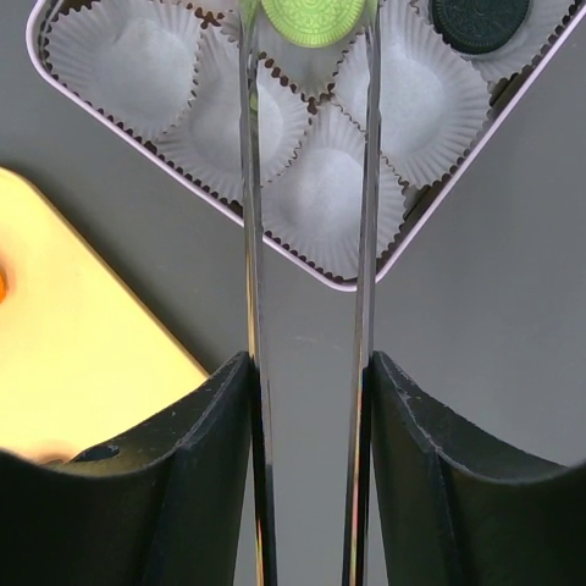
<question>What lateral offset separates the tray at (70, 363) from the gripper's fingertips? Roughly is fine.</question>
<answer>6 in to the left.</answer>
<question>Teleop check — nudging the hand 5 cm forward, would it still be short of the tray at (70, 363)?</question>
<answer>Yes.</answer>
